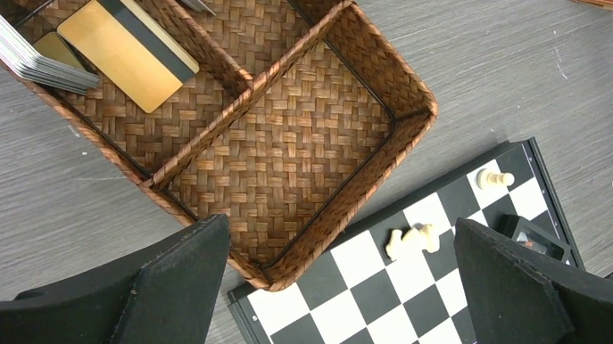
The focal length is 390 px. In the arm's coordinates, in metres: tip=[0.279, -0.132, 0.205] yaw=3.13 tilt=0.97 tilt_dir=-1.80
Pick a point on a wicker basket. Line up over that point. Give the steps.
Wicker basket: pixel (272, 146)
Where the gripper would land: (274, 210)
Offset right in the picture ≈ -0.003 m
Offset up in the picture ≈ 0.055 m
Picture right, in the arm's axes = (cos(yaw), sin(yaw)) = (cos(3.13), sin(3.13)) = (-1.000, 0.012)
Picture up, in the arm's axes = (-sin(yaw), cos(yaw)) = (-0.012, -1.000)
Move = offset right × picture right + offset up × picture up = -0.003 × (-1.000, 0.012) + 0.055 × (-0.012, -1.000) = (0.002, -0.055) m
Goal = tip + move = (0.279, -0.132) + (0.002, -0.055) = (0.281, -0.187) m
Distance to move = √(0.002² + (-0.055)²) = 0.055 m
Already lined up (within 0.02 m)? 0.055 ≥ 0.02, so no
